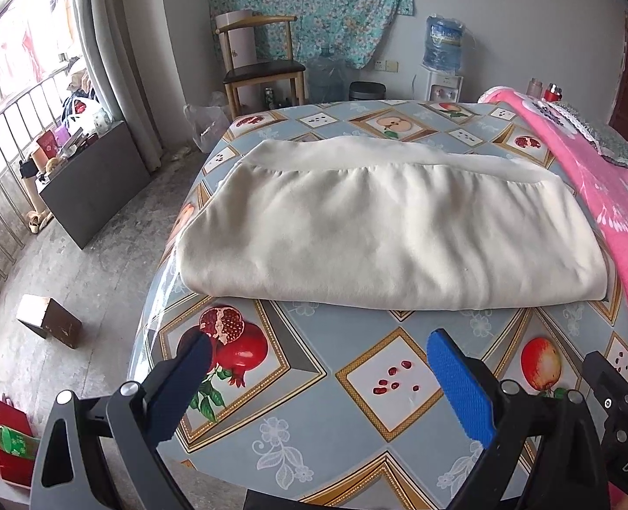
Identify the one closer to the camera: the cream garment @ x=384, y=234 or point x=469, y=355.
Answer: Point x=469, y=355.
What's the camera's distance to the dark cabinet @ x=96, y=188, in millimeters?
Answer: Approximately 967 mm.
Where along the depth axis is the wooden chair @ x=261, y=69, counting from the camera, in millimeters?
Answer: Approximately 1113 mm.
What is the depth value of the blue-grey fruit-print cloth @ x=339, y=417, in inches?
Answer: Approximately 6.6 in.
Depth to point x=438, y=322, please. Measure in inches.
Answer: Approximately 8.3 in.
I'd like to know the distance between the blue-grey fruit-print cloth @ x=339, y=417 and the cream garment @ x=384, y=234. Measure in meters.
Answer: Approximately 0.163 m.
